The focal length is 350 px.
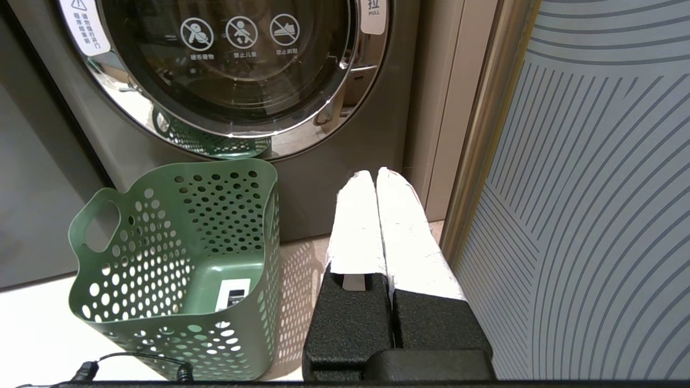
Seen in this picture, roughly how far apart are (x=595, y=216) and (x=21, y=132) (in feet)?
2.96

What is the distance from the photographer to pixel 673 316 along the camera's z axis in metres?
0.26

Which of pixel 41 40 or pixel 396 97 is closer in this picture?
pixel 41 40

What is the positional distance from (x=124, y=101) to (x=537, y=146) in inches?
26.01

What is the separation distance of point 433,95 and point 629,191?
1.740 feet

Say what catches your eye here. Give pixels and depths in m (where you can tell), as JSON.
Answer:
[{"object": "patterned glass partition", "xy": [593, 187]}, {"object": "thin black cable", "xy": [135, 353]}, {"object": "basket", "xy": [178, 252], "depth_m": 0.806}]

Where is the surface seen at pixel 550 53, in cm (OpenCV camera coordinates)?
(18.3, -12.7, 30.9)

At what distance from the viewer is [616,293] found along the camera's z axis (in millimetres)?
299

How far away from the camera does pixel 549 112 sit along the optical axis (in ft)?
1.07

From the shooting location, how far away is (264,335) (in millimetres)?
596

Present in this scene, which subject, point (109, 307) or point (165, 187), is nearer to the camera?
point (109, 307)

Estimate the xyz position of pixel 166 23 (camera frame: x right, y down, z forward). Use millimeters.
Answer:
(-293, -278, 566)

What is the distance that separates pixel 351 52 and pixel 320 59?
61mm

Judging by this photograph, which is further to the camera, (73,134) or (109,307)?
(73,134)

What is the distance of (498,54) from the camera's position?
0.29 metres

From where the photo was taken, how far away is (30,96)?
62.3cm

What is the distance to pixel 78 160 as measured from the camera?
0.72 meters

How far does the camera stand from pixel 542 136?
1.106 feet
